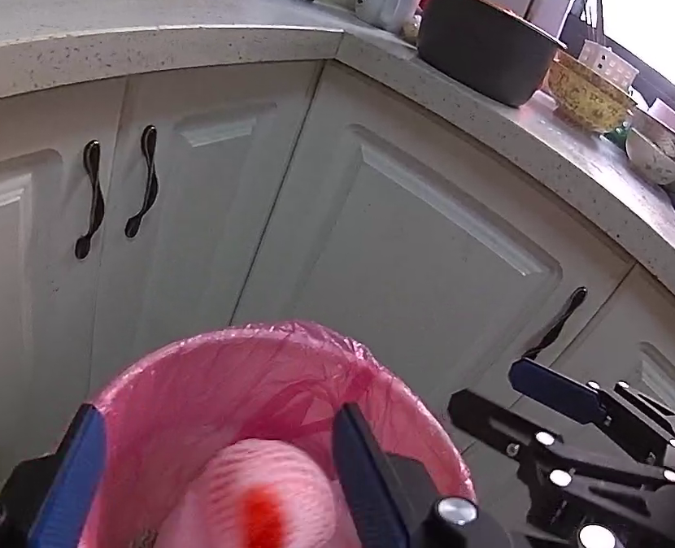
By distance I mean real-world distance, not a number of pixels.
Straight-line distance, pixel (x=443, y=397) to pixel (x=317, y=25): 51 centimeters.
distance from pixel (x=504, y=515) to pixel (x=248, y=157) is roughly 66 centimeters
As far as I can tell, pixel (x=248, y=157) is 60 centimeters from the camera.
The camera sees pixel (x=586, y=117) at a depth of 67 centimeters.
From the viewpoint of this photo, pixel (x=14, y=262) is 37 centimeters away.
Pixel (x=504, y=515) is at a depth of 71 centimeters.
